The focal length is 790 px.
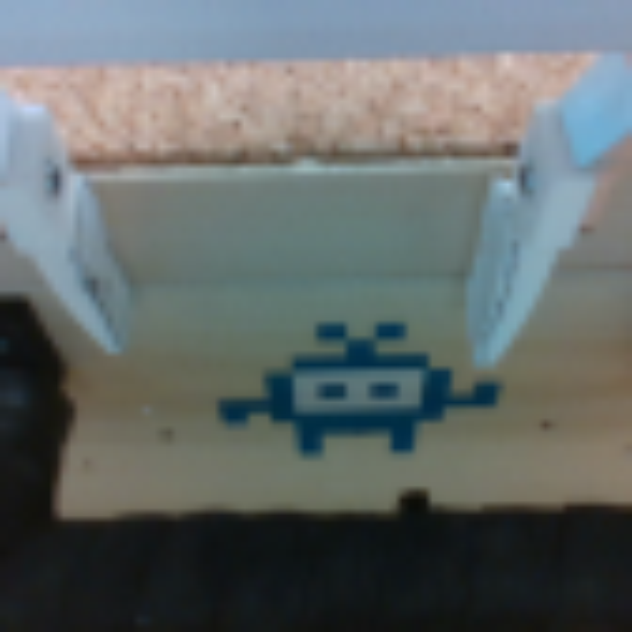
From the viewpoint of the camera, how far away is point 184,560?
0.188 meters

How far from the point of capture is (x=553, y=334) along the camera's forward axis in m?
0.238

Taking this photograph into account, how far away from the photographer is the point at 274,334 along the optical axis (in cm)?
23.2

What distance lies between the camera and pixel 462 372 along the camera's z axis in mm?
253

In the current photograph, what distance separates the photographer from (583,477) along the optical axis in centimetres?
31.3

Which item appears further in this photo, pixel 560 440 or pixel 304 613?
pixel 560 440

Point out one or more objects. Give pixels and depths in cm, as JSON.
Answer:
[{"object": "blue pixel-figure sticker", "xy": [349, 395], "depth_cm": 26.3}]

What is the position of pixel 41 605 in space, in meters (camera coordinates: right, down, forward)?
(-0.065, 0.066, 0.183)

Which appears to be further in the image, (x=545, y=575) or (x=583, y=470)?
(x=583, y=470)

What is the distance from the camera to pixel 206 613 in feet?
0.594

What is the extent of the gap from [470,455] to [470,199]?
0.476 ft

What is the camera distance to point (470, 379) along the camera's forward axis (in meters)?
0.257

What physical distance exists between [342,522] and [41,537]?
73mm

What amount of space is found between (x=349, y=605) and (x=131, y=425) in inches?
4.87

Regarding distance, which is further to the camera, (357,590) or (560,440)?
(560,440)

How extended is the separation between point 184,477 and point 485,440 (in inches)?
4.57

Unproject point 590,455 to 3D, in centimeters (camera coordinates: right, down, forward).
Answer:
(10.1, 5.3, 30.3)

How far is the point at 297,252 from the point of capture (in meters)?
0.197
